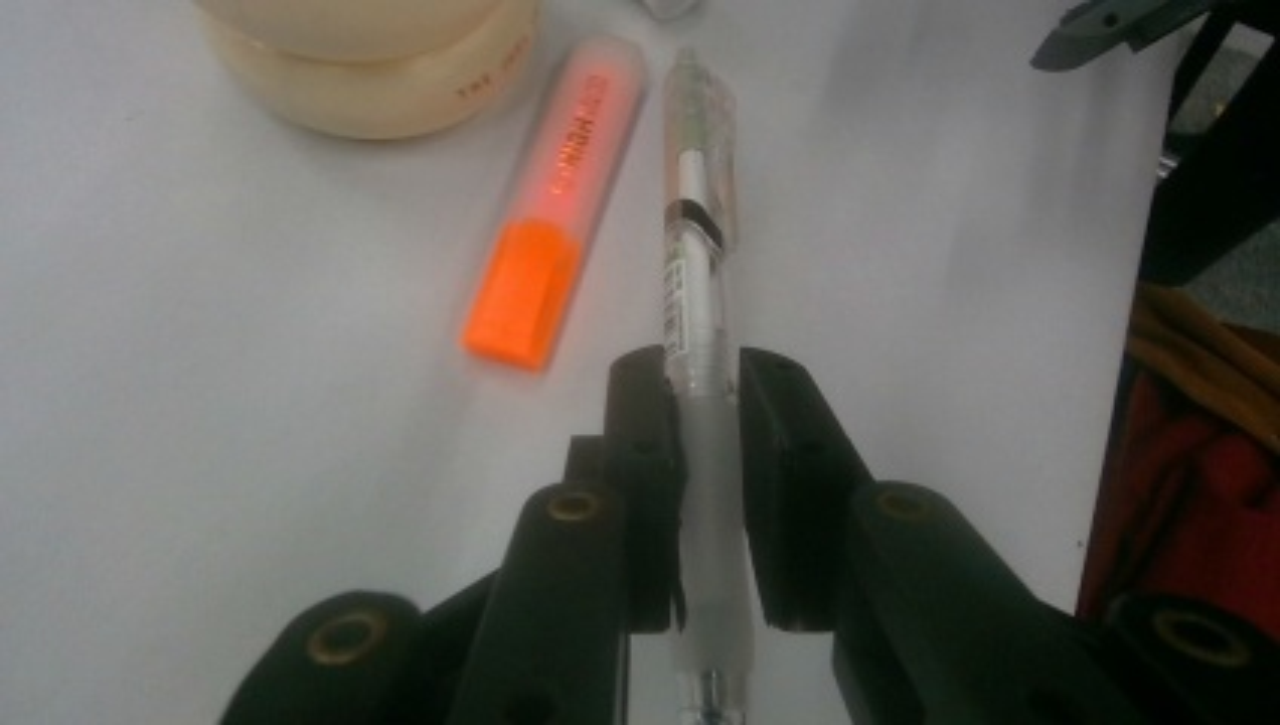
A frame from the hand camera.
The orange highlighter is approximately 1 in in width.
